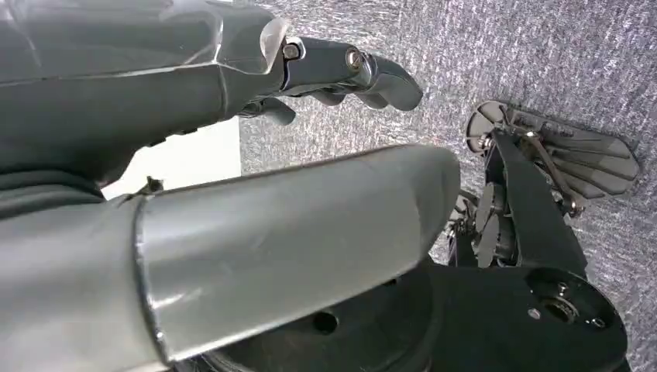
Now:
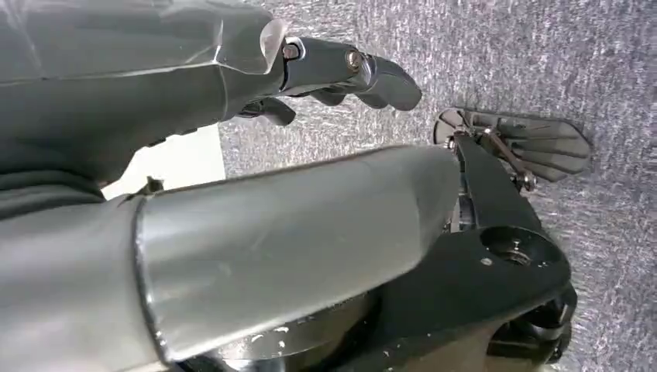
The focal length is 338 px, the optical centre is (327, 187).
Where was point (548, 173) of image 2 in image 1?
[585, 189]
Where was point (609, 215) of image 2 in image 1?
[640, 242]
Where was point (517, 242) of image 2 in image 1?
[563, 287]
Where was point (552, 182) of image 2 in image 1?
[587, 198]
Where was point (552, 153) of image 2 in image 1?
[595, 168]
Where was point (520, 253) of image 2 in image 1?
[565, 301]
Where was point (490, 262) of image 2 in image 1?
[538, 315]
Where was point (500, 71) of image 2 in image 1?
[557, 69]
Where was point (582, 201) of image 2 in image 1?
[614, 223]
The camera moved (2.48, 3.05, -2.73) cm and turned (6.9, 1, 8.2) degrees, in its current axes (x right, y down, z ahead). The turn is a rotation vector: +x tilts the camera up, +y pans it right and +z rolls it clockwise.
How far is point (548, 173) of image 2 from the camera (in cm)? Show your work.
Same point in image 1: (585, 189)
Lens distortion: small
With the camera's turn undone = (585, 189) rotated by (-6.9, -1, -8.2) degrees = (577, 193)
Parallax in x = 577 - 548 = 29 px
Pixels from centre = 577 - 327 = 250 px
Depth = (focal length * move right - pixels from centre * move ahead) / parallax = (338 * 2.48 - 250 * (-2.73)) / 29 = (838.24 - (-682.5)) / 29 = 1520.74 / 29 = 52.4 cm
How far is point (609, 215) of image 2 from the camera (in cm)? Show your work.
Same point in image 1: (640, 242)
Lens distortion: small
With the camera's turn undone = (640, 242) rotated by (-6.9, -1, -8.2) degrees = (643, 238)
Parallax in x = 643 - 609 = 34 px
Pixels from centre = 643 - 327 = 316 px
Depth = (focal length * move right - pixels from centre * move ahead) / parallax = (338 * 2.48 - 316 * (-2.73)) / 34 = (838.24 - (-862.68)) / 34 = 1700.92 / 34 = 50.0 cm
